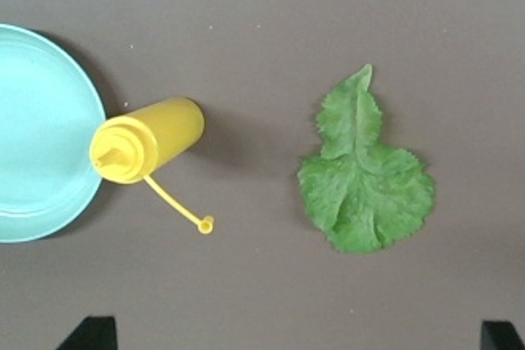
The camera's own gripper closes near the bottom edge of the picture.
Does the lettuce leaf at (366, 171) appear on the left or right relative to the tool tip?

right

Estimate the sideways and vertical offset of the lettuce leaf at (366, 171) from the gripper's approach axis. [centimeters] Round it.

right by 3, down by 4

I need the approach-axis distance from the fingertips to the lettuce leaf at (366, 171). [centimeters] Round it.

39

